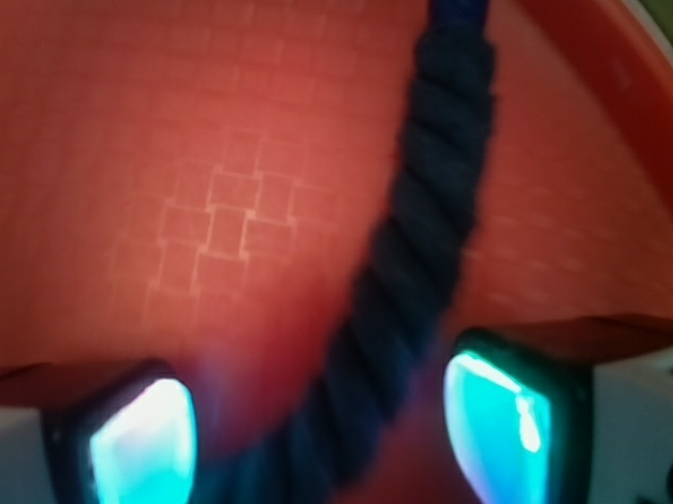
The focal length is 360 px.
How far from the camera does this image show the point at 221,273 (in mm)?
76

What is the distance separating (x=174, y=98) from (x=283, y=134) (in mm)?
29

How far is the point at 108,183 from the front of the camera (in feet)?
0.261

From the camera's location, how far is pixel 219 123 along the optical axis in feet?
0.278

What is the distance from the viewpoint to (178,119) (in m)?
0.084

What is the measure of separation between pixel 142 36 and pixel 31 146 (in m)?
0.039

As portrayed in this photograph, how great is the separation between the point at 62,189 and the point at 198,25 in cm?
5.3

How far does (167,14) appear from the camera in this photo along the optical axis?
8.6 cm

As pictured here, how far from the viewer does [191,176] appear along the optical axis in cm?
8.2

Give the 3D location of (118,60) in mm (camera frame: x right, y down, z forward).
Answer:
(-55, -49, 83)

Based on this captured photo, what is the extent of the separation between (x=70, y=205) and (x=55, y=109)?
2.5 cm

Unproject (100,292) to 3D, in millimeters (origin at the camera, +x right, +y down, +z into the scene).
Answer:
(-52, 9, 73)

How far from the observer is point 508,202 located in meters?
0.085

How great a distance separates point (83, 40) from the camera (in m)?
0.083

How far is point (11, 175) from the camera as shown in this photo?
3.02 inches

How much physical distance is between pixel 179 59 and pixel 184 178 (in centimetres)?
3.2

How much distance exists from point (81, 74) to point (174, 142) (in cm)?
3.1

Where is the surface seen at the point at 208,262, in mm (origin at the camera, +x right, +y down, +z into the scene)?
(-28, 2, 77)
